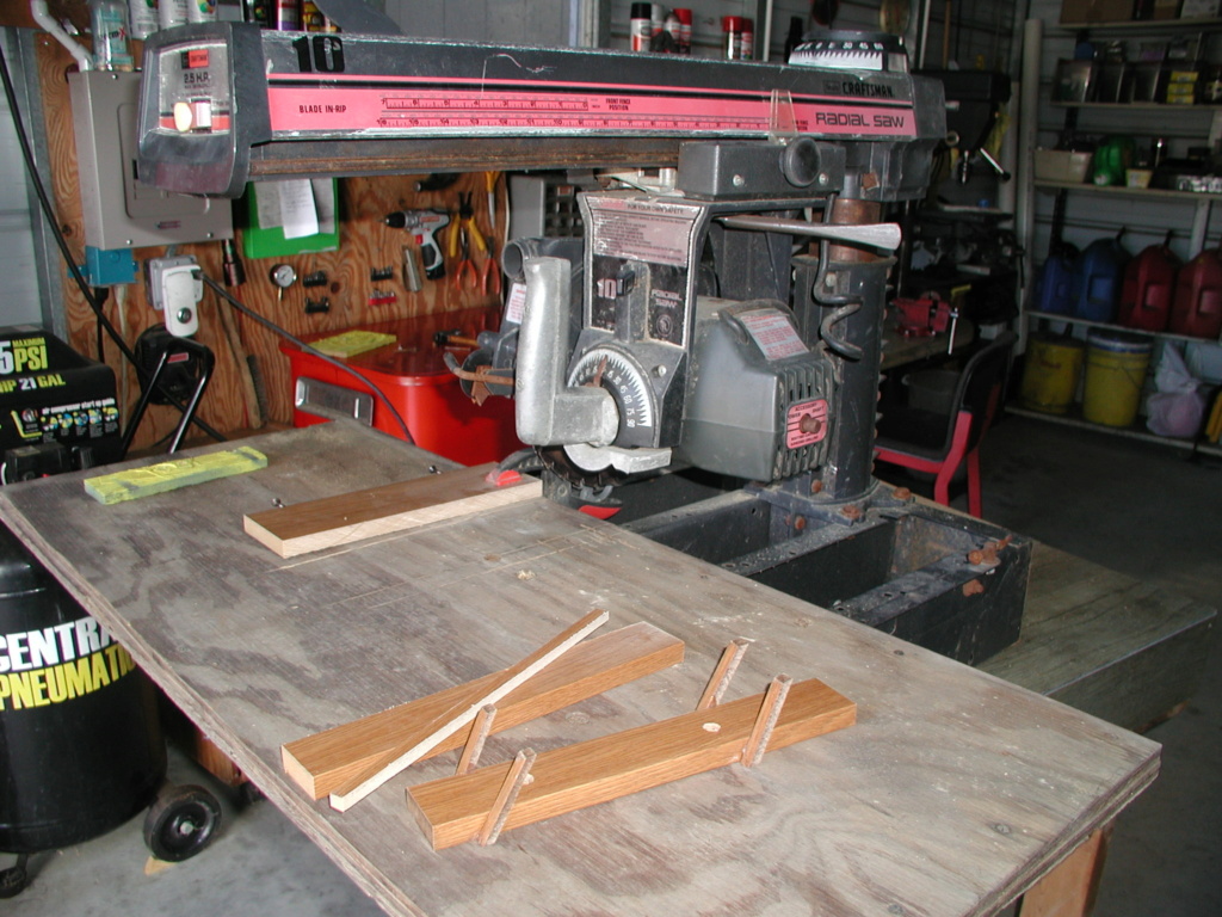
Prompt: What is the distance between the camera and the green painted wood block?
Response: 1.74 meters

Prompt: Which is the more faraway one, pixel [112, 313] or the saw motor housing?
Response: pixel [112, 313]

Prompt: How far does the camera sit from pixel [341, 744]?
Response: 1.26 meters

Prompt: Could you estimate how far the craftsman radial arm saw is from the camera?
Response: 1.55 meters

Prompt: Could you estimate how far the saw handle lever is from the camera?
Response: 1.57 meters

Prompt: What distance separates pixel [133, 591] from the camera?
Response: 1.49 meters

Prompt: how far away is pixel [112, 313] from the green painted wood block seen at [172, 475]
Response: 0.84 meters

